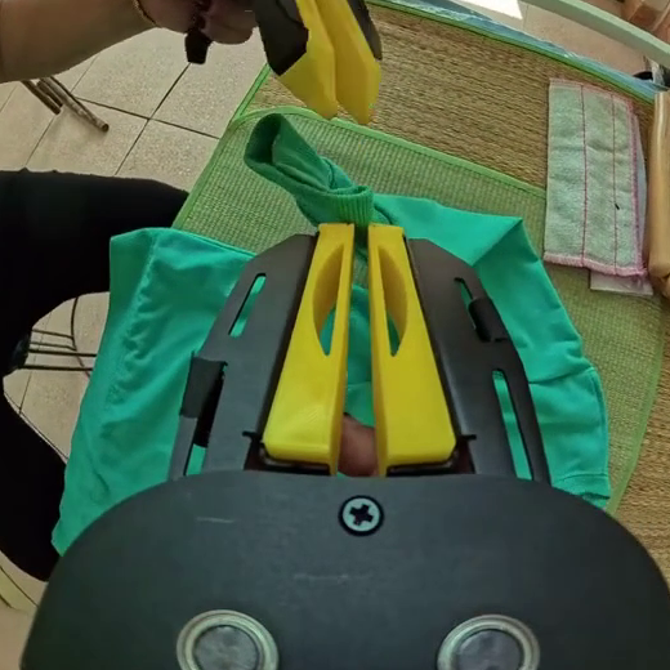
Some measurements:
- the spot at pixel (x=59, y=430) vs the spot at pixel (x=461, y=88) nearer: spot at pixel (x=461, y=88)
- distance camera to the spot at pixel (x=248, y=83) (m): 0.915
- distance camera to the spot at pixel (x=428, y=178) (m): 0.392
